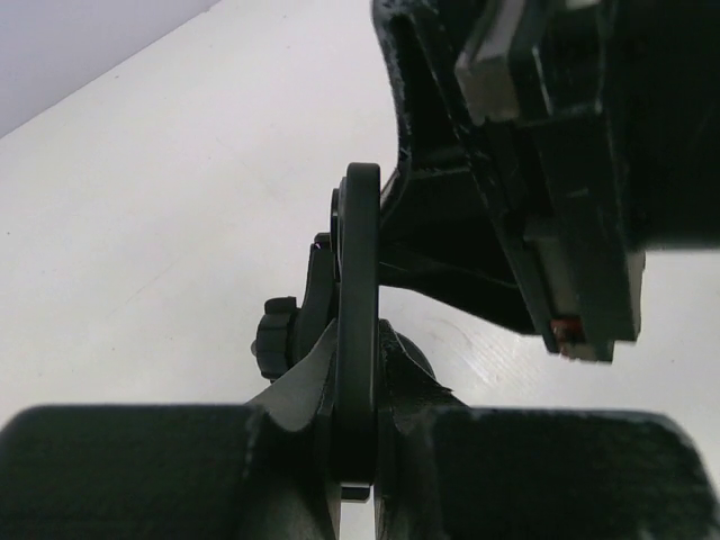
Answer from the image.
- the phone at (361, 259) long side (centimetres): 6.7
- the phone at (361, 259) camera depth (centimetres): 9.5
